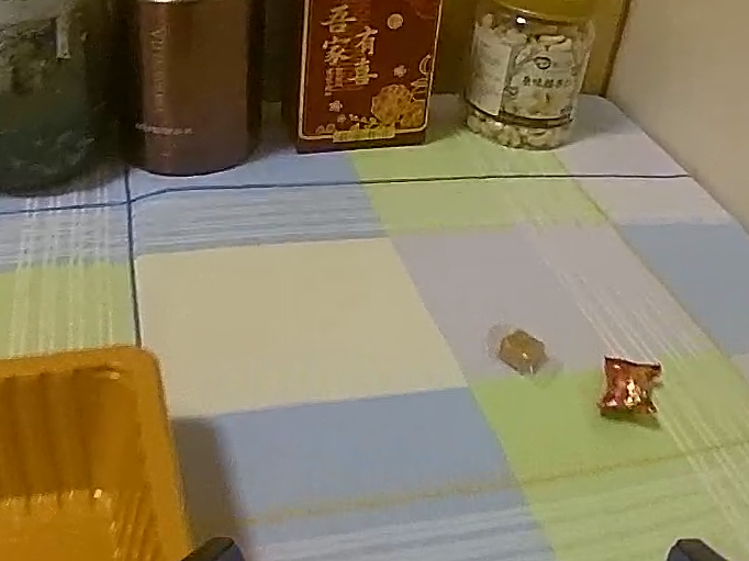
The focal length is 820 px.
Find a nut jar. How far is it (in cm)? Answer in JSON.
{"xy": [536, 11], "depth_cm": 60.4}
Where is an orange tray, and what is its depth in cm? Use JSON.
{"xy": [30, 478], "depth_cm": 34.4}
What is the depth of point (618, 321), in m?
0.517
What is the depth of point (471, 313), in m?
0.503
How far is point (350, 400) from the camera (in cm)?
43.2
